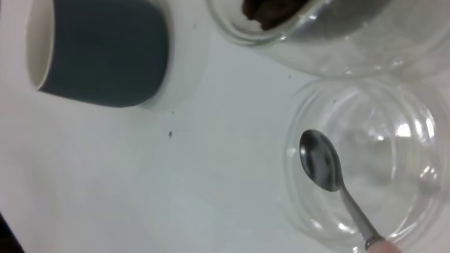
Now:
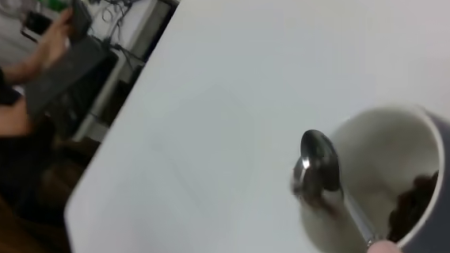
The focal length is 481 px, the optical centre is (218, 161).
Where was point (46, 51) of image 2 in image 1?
out of view
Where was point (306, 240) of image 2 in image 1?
[31, 89]
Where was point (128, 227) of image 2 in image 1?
[21, 177]
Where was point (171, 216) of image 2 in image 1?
[39, 149]
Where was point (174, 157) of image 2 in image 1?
[30, 107]
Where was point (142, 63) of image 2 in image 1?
hidden
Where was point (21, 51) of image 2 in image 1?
out of view
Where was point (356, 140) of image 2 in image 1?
[41, 17]
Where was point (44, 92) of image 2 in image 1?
out of view
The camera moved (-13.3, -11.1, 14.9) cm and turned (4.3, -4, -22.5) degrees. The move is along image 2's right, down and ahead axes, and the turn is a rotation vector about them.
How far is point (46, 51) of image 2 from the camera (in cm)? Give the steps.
Same point in image 1: out of view, so can't triangulate
Depth ≈ 208.9 cm
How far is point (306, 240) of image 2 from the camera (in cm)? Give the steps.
Same point in image 1: (31, 89)
Lens distortion: small
Corrected for the turn = (31, 89) rotated by (-4.3, 4, 22.5) degrees = (103, 69)
Parallax in x = 103 − 306 = -203 px
Pixels from centre = 103 − 218 = -115 px
Depth = (focal length × move right − pixels from centre × move ahead) ÷ parallax = (481 × (-13.3) − (-115) × 14.9) ÷ (-203) = (-6397.3 − (-1713.5)) ÷ (-203) = -4683.8 ÷ (-203) = 23.1 cm
